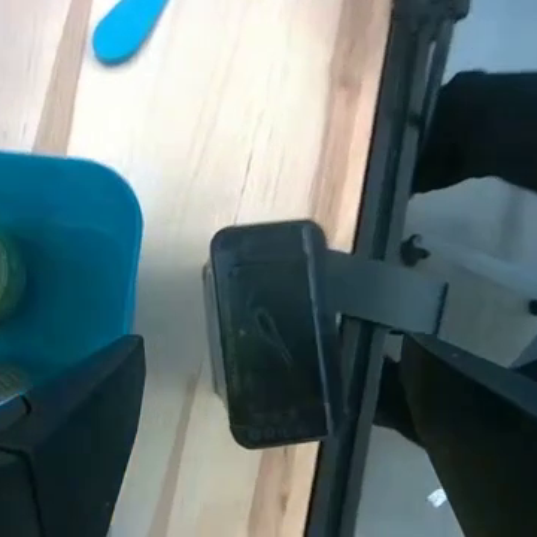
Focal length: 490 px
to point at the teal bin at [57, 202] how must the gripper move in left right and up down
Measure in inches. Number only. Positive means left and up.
[2.9, 0.8]
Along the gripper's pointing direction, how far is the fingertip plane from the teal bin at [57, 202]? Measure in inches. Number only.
2.9
